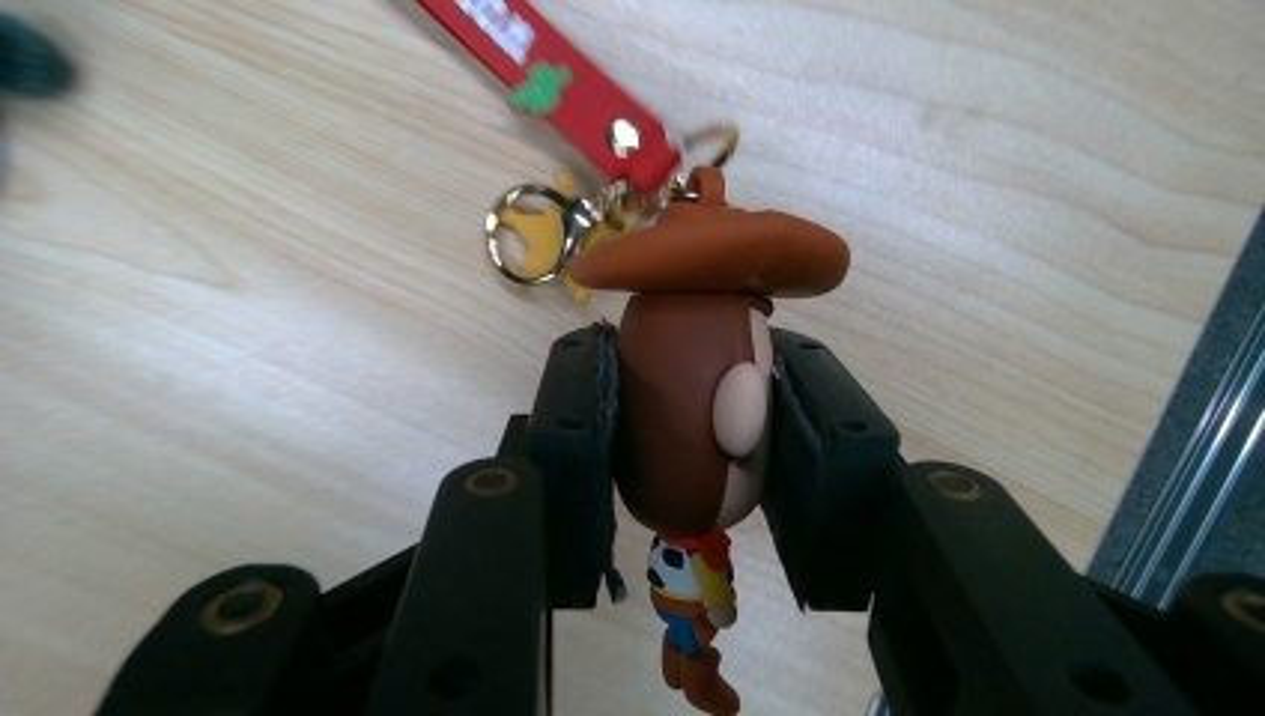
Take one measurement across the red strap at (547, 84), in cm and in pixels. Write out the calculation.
True span ≈ 1.7 cm
Edges: (526, 108), (576, 53)
Span in pixels = sqrt((576 - 526)^2 + (108 - 53)^2) = 74 px
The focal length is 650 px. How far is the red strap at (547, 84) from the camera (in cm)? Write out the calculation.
Distance = focal length * true span / span in pixels = 650 * 1.7 / 74 = 14.9 cm
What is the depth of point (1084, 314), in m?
0.165
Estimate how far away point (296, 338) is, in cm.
15.7
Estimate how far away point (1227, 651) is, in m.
0.055
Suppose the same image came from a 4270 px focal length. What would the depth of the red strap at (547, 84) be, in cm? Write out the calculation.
Distance = focal length * true span / span in pixels = 4270 * 1.7 / 74 = 98.1 cm
